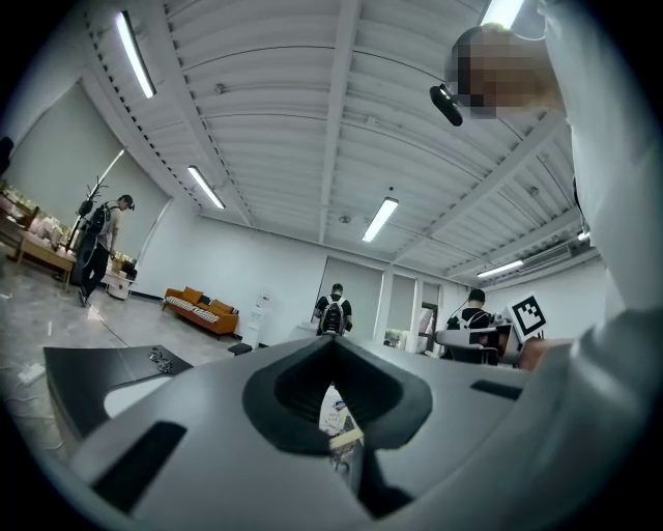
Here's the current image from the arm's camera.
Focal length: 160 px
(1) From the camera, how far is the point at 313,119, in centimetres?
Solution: Around 132.8 centimetres
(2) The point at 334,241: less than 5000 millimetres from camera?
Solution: Yes
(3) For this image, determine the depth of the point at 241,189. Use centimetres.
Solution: Around 267.4 centimetres
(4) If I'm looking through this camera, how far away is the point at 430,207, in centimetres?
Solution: Around 212.5 centimetres
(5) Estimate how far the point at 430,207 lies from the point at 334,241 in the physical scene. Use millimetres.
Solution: Around 2269 millimetres
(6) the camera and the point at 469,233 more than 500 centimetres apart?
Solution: No
